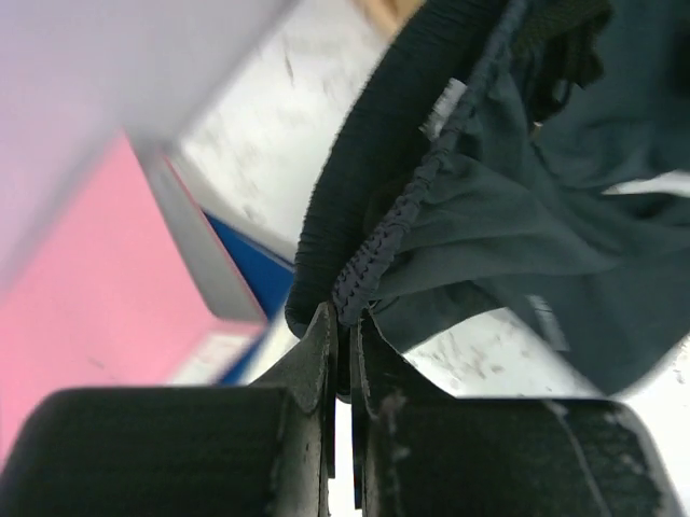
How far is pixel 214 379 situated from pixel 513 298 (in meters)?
0.293

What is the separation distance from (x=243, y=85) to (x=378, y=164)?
19.07 inches

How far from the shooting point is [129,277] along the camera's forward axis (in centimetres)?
41.7

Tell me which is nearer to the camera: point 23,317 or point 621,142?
point 621,142

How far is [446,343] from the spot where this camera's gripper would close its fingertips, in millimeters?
321

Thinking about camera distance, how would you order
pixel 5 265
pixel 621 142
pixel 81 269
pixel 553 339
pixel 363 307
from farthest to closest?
pixel 5 265, pixel 81 269, pixel 553 339, pixel 621 142, pixel 363 307

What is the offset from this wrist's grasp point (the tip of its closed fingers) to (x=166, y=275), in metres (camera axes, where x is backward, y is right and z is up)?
(-0.238, -0.168, 0.005)

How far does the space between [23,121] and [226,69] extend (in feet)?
0.790

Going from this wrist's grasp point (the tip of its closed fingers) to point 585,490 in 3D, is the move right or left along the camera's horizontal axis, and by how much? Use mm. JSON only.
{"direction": "right", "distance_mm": 18}

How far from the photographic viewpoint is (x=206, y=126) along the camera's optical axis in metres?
0.585

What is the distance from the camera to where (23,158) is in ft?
1.450

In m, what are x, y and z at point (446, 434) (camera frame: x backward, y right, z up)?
(-0.032, 0.007, -0.013)

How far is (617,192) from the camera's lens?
0.385 meters

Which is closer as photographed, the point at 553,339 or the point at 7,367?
the point at 553,339

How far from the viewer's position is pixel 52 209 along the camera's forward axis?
504 mm

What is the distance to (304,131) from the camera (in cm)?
53.8

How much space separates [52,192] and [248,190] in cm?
22.5

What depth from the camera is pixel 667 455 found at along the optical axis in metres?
0.375

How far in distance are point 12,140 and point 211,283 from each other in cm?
26.4

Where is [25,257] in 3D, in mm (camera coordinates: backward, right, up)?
(-520, -406, 3)

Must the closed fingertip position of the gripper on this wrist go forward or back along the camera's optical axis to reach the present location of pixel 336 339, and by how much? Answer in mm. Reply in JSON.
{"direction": "back", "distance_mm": 41}

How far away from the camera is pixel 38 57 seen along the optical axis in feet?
1.290

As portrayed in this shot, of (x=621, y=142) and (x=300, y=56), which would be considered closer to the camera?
(x=621, y=142)

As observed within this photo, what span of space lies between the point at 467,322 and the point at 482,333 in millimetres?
19

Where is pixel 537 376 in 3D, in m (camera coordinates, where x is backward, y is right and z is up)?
(-0.416, 0.184, -0.115)

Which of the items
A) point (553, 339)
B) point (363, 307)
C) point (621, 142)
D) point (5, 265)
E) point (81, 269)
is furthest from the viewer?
point (5, 265)

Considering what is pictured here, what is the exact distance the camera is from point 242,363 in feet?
1.376
